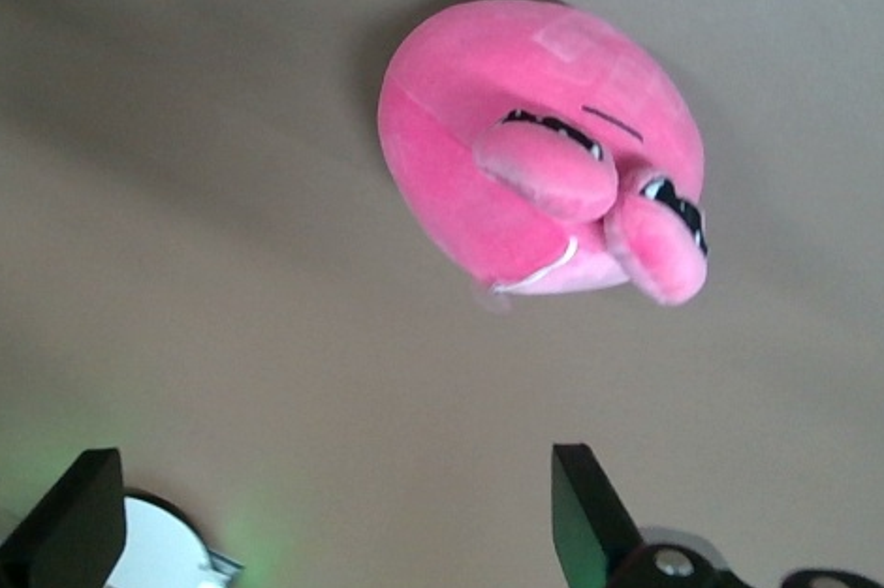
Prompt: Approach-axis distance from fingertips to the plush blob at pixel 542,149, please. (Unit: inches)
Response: about 5.2 inches

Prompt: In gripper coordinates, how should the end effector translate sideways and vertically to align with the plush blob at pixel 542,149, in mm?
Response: right: 74 millimetres; up: 63 millimetres

